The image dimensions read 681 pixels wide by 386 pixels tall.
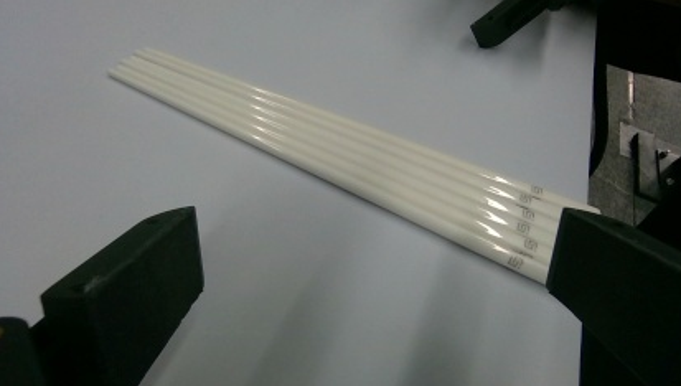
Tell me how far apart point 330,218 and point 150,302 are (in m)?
0.093

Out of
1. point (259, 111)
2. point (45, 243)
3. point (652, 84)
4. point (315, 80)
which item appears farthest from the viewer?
point (652, 84)

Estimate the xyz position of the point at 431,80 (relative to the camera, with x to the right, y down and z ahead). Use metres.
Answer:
(0.054, -0.067, 0.213)

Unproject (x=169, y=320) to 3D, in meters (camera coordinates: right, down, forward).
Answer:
(-0.035, 0.026, 0.072)

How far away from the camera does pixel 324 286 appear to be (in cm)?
13.7

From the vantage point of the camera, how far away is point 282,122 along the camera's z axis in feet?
0.579

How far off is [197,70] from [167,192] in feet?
0.252

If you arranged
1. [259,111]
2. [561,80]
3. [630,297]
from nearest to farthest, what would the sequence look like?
[630,297] < [259,111] < [561,80]

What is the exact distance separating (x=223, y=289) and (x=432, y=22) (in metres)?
0.223

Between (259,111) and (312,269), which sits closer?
(312,269)

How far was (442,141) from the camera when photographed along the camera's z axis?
0.609ft

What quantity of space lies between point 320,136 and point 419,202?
0.057 m

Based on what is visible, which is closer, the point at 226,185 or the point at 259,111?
the point at 226,185

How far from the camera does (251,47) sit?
21.4cm

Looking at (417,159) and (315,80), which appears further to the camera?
(315,80)

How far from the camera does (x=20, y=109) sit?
0.556 ft

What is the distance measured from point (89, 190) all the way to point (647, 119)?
1.722 meters

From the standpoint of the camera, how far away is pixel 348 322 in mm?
130

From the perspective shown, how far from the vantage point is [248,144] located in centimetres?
17.2

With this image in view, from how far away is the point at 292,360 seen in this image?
121 millimetres

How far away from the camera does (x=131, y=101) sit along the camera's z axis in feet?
0.590

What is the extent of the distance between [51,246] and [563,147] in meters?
0.239

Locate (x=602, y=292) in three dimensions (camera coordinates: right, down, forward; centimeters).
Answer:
(5.3, 2.0, 7.2)
